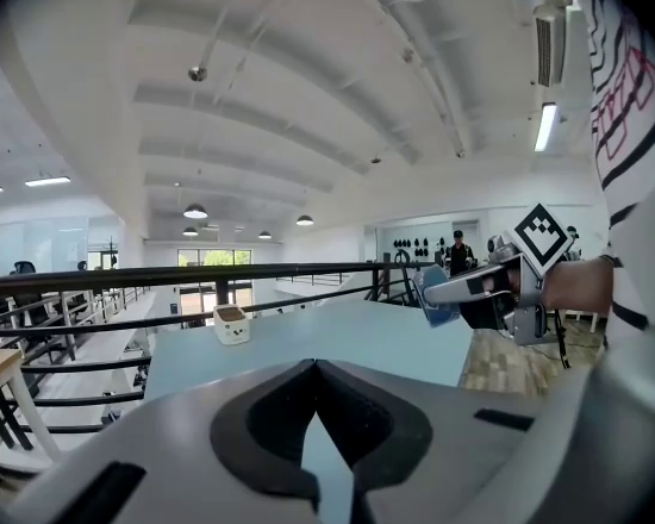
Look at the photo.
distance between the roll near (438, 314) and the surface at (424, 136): 5.0 m
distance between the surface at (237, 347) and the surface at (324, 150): 4.9 m
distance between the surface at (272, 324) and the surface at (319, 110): 4.0 m
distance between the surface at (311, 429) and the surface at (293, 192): 6.7 m
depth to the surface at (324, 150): 4.2 m
